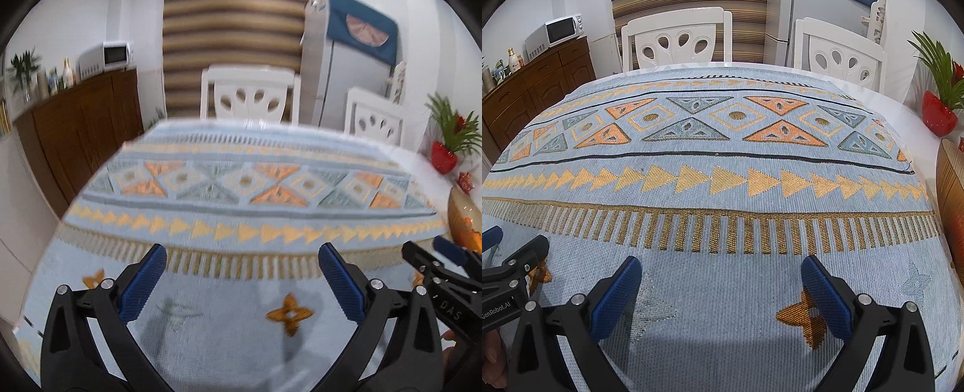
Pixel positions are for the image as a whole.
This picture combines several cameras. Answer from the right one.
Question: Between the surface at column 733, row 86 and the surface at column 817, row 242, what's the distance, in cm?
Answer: 23.4

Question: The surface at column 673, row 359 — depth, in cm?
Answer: 7.5

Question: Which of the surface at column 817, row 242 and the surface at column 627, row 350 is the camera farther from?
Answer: surface at column 817, row 242

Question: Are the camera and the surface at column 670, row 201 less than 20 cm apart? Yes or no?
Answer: yes

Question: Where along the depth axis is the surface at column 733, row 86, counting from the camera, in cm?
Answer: 25.1

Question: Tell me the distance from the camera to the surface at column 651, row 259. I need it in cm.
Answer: 11.1

